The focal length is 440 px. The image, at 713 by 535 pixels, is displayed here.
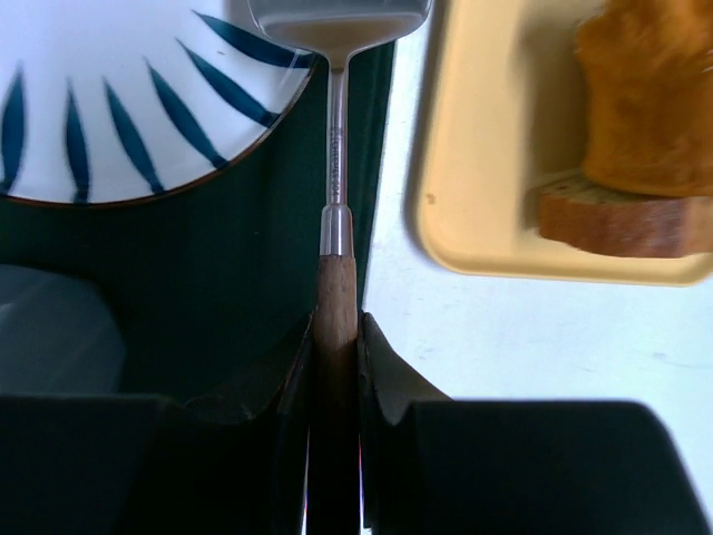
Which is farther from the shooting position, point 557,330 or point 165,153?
point 557,330

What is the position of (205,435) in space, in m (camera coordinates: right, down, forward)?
(-0.015, 0.016, 0.043)

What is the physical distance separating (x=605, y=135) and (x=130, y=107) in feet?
0.663

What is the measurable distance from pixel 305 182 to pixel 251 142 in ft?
0.094

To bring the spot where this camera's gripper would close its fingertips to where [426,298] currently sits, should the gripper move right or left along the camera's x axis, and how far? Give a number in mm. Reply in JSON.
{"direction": "right", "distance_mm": 46}

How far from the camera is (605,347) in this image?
29.4 centimetres

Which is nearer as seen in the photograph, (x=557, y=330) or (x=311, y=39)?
(x=311, y=39)

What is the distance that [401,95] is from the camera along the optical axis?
21.2cm

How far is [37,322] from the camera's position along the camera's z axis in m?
0.132

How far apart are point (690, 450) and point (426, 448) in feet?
1.418

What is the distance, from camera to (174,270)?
195mm

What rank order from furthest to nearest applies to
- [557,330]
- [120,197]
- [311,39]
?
[557,330], [120,197], [311,39]

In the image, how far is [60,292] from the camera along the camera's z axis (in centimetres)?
15.8

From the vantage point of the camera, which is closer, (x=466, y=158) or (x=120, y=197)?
(x=120, y=197)

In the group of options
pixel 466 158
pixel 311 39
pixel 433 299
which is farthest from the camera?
pixel 433 299

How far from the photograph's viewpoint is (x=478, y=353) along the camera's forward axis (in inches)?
10.59

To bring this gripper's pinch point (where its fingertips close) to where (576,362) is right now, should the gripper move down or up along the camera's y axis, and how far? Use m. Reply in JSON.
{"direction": "down", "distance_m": 0.043}

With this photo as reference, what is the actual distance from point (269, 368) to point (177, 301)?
0.400 ft

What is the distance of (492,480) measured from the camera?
0.030 m

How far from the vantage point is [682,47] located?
0.156 m

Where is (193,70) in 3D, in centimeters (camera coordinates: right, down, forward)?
(-6.6, -8.2, 17.5)

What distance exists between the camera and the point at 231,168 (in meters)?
0.186

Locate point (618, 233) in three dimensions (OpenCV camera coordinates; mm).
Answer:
(116, -18, 191)

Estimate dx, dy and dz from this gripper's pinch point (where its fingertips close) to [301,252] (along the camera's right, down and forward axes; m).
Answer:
(-0.019, -0.027, 0.053)

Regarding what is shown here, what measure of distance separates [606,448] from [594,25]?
20.5cm

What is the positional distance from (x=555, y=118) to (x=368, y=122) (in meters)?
0.111

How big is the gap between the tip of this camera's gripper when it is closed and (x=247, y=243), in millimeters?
71
